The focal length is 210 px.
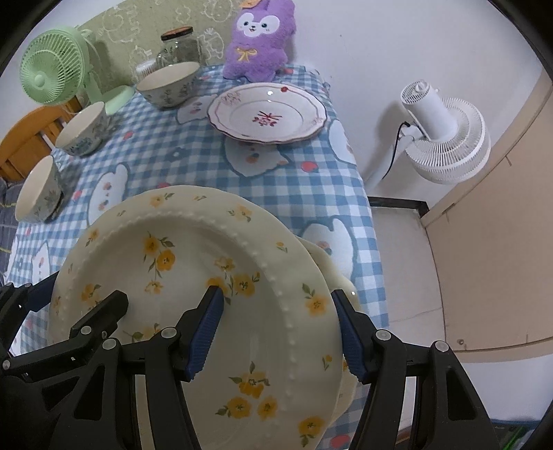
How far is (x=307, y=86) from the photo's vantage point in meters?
0.361

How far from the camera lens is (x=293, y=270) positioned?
0.105 m

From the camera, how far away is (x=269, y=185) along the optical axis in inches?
9.91

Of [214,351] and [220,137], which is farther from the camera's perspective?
[220,137]

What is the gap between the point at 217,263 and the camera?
0.408ft

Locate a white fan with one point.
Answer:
[446, 135]

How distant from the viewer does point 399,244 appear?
1043mm

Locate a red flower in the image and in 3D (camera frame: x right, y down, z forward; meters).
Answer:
(268, 113), at (-0.011, -0.203, 0.306)

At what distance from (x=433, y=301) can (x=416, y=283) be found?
0.171 metres

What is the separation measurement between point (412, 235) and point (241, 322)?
1265 millimetres

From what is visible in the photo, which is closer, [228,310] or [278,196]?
[228,310]

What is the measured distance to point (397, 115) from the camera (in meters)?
0.543

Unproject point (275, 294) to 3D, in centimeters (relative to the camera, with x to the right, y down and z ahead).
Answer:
(0.0, 2.7, 10.0)

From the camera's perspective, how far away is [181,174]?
25.4cm

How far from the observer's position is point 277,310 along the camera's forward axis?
0.099 metres

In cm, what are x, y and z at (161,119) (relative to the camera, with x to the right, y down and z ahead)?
(-20.7, -21.5, 30.6)

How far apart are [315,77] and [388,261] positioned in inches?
36.83

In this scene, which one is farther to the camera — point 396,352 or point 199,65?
point 199,65

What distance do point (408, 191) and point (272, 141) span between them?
1.041m
